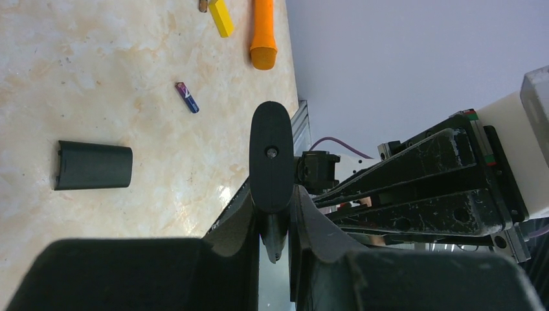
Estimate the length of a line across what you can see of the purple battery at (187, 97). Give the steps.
Actual span: about 4.5 cm
Opposite edges: (177, 82), (197, 112)
Span in the image = sqrt((197 - 177)^2 + (112 - 82)^2) = 36 px
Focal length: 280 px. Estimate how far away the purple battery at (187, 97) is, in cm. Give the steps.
Distance from the camera = focal length * actual span / span in the image = 280 * 4.5 / 36 = 35.0 cm
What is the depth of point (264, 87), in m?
0.576
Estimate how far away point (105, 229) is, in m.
0.260
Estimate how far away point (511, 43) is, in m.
0.612
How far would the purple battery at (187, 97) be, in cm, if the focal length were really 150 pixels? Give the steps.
Distance from the camera = focal length * actual span / span in the image = 150 * 4.5 / 36 = 18.8 cm
